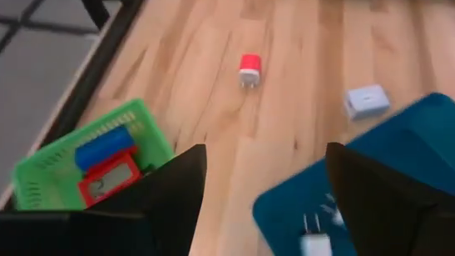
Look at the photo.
| wrist-cam end effector alignment to the basket near (46, 178) | left by 25 centimeters and down by 13 centimeters |
| remaining stroke from the fingertips to the small white block near (366, 102) | 24 centimeters |
| approach-axis distance from the fingertips to the basket near (46, 178) | 17 centimeters |
| left or right from the jaws to the small white block near (366, 102) | right |
